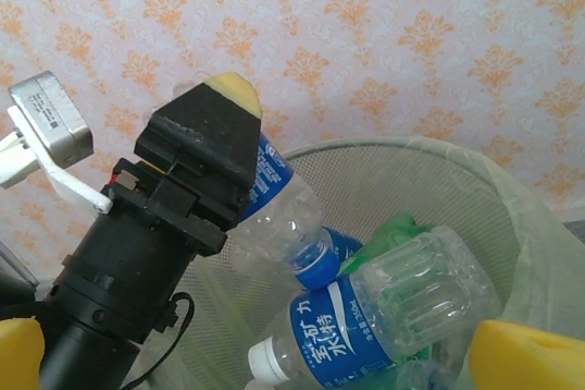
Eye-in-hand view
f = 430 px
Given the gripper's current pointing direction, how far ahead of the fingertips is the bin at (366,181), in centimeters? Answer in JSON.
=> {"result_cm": 27.6}
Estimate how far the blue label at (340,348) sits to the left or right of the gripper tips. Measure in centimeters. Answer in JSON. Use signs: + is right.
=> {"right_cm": 5.1}
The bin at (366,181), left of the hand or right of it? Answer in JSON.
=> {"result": "right"}
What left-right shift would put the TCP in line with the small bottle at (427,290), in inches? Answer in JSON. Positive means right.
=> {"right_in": 3.8}
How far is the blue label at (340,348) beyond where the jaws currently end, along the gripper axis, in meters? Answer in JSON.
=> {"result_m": 0.118}
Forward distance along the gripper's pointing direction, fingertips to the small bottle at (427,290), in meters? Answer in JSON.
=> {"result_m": 0.122}
